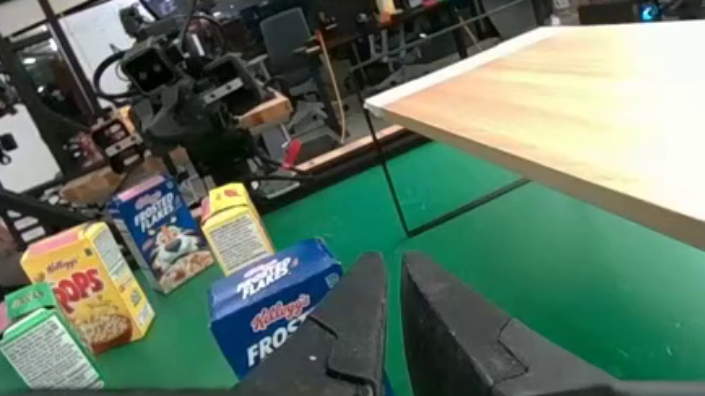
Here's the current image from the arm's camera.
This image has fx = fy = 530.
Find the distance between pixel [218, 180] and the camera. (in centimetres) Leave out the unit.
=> 73.0
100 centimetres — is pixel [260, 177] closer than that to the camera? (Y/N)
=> Y.
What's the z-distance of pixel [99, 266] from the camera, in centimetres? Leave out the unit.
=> 51.8
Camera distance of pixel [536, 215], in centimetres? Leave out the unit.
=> 48.8
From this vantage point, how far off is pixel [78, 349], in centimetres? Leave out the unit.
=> 37.8
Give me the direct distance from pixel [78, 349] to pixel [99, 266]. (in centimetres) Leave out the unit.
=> 15.4
